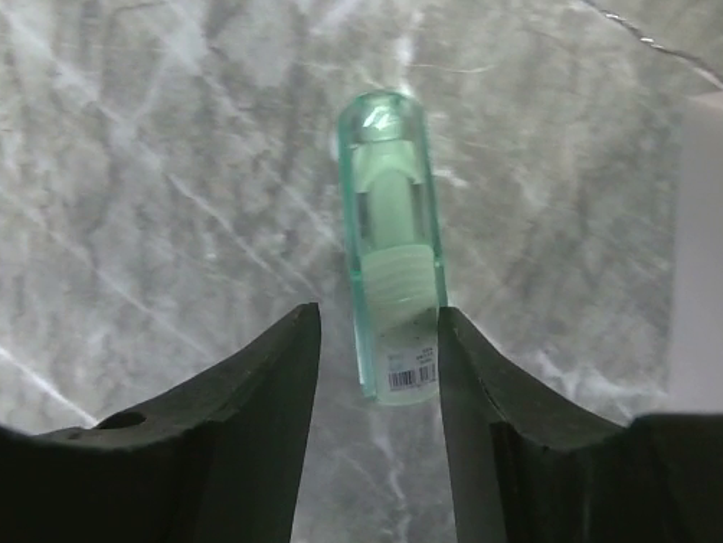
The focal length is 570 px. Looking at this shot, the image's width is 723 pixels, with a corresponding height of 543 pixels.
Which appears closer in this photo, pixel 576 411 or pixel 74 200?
pixel 576 411

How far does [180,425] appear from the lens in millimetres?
75

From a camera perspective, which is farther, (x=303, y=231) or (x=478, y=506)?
(x=303, y=231)

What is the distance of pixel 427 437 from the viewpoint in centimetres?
18.4

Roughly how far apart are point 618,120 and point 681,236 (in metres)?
0.039

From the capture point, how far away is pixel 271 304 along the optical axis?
0.161 metres

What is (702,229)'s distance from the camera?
0.141 meters

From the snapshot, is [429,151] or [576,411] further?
[429,151]

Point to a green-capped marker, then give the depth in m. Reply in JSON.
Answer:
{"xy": [392, 236], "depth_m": 0.139}

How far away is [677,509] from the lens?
30 millimetres

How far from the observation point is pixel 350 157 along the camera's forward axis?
0.137m

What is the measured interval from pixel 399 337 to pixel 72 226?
3.50 inches

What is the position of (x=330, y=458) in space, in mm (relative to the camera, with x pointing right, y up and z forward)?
(-10, -60, 186)

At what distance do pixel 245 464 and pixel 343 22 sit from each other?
97 millimetres

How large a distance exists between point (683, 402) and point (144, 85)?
180 millimetres

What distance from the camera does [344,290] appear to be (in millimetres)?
159

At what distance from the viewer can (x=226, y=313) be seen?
161 millimetres

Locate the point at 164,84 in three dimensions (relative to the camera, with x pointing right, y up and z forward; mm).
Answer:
(-46, 44, 134)
